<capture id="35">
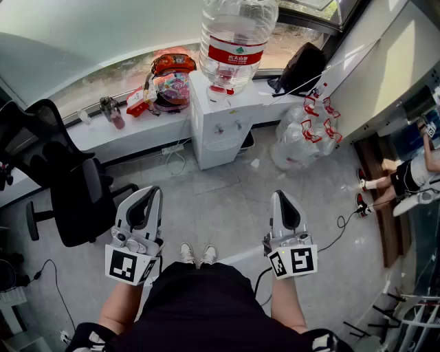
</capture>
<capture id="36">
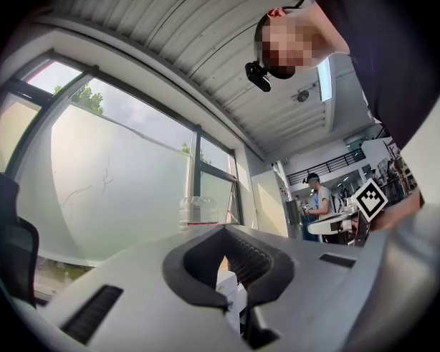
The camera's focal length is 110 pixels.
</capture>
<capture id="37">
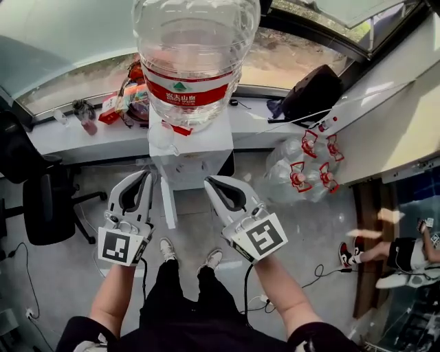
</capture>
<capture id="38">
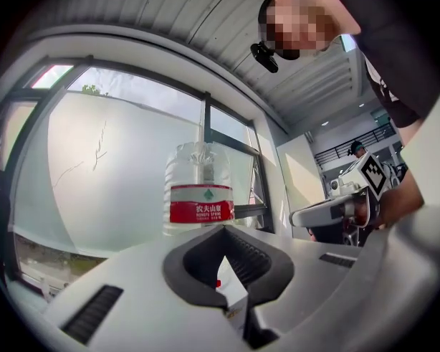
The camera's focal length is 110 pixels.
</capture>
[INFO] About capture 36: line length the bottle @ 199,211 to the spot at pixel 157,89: 1.45 m.
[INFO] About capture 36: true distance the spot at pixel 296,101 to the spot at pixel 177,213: 2.51 m.
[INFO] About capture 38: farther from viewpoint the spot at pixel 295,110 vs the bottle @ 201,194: The spot at pixel 295,110.
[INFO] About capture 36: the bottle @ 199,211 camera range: 0.56 m.
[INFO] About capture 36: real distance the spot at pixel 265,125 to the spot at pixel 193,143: 1.57 m.
